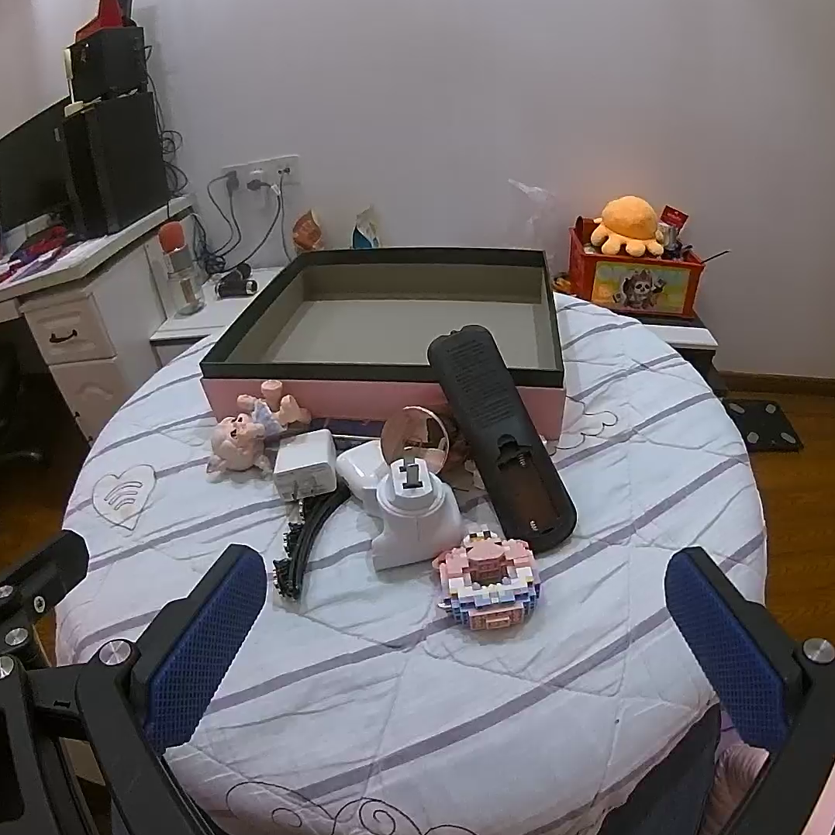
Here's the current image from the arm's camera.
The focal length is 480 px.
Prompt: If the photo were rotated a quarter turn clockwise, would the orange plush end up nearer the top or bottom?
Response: bottom

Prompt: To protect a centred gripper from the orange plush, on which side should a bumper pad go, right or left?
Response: right

